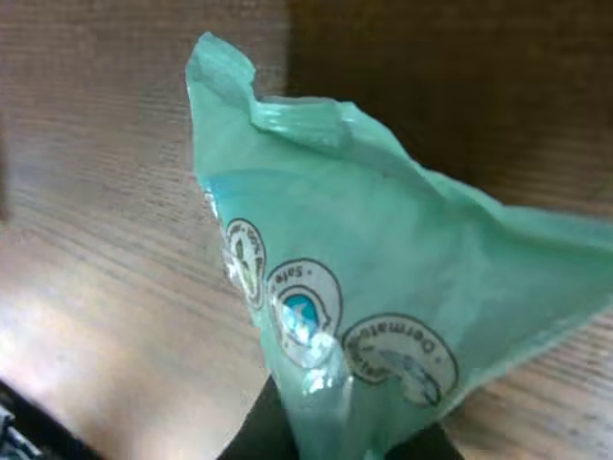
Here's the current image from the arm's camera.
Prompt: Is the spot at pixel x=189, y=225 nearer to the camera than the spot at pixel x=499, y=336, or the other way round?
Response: the spot at pixel x=499, y=336

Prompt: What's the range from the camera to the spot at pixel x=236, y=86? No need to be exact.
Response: around 3 inches

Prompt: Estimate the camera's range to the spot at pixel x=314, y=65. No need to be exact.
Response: around 3 inches

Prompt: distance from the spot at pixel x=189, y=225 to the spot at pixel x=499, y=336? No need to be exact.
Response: around 4 inches

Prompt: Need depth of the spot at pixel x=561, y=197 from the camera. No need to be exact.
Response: around 3 inches

